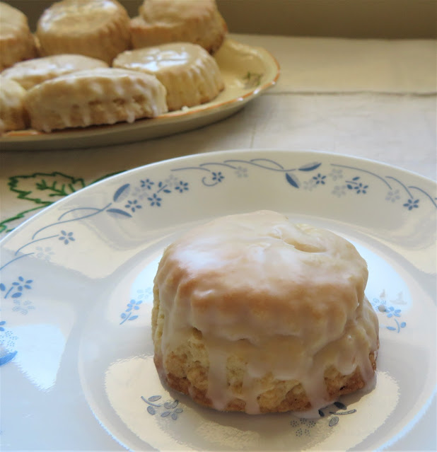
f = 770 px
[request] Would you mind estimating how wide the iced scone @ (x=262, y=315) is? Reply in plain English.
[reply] About 70 millimeters, judging by the image.
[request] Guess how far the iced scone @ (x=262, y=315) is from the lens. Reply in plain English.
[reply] 230 millimeters from the camera.
